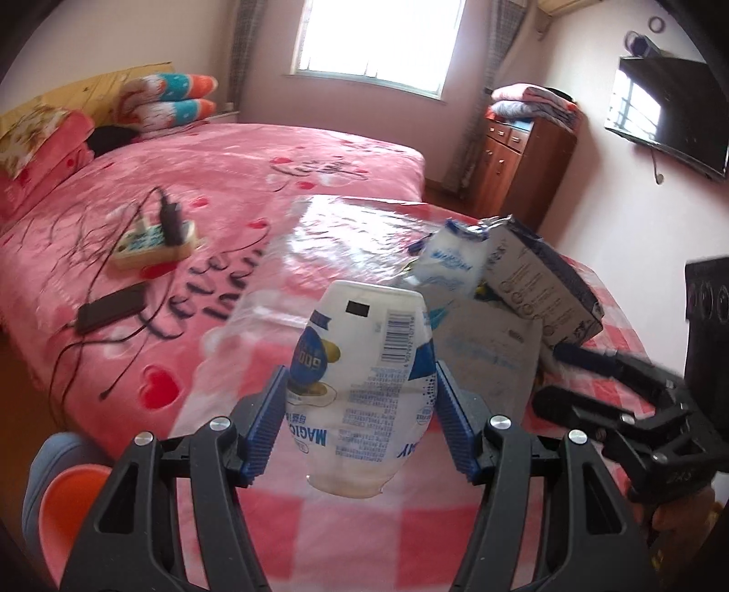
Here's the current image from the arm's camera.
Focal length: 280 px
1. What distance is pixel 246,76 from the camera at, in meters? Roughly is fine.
1.95 meters
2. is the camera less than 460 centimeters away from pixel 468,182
yes
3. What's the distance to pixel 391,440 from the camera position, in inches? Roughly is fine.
4 inches
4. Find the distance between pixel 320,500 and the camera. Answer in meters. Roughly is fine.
0.13 meters
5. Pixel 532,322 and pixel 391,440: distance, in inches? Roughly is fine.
7 inches
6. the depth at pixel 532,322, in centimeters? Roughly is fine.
21 centimeters
